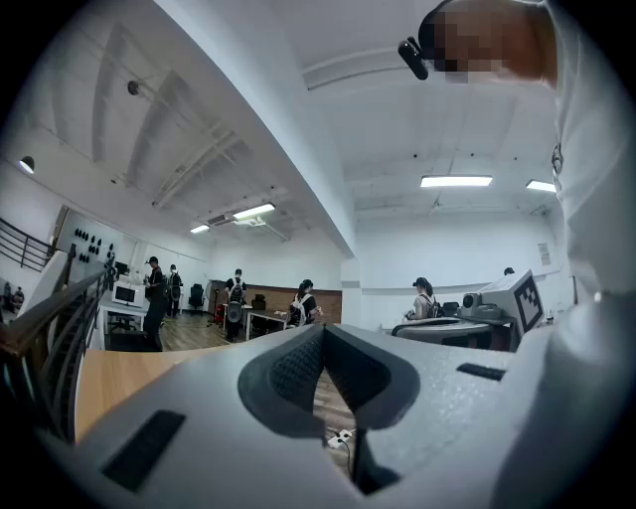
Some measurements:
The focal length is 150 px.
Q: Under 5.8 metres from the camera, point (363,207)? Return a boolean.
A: true
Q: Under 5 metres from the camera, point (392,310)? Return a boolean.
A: true
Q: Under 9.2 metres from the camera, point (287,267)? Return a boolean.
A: true
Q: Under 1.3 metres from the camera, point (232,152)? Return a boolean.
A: false
